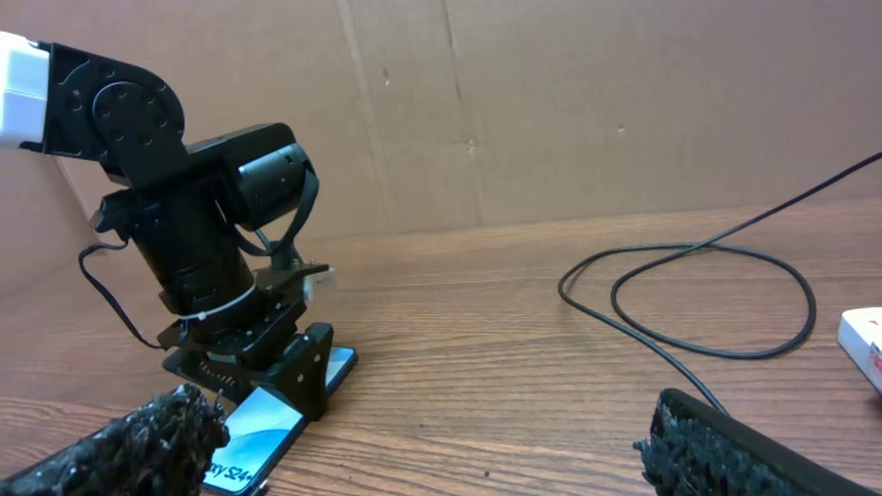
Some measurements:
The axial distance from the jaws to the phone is 19.4 cm.
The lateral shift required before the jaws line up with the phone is 14.0 cm left.
